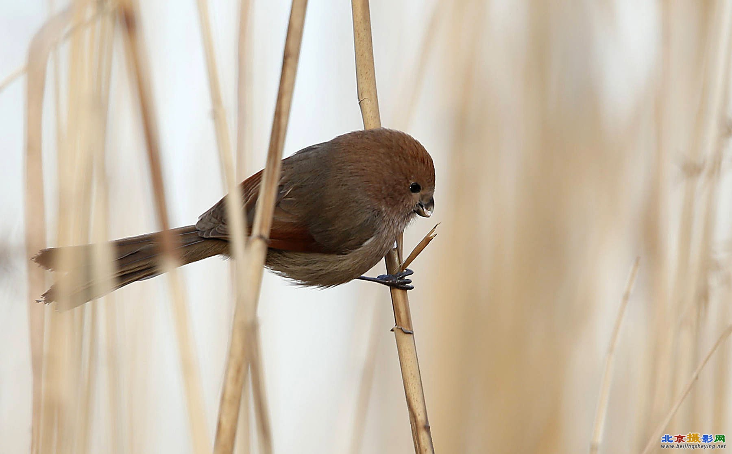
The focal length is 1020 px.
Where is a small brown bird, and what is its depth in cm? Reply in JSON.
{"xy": [305, 222], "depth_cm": 28.6}
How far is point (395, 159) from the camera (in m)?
0.289
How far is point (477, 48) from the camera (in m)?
0.307
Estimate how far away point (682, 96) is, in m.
0.295
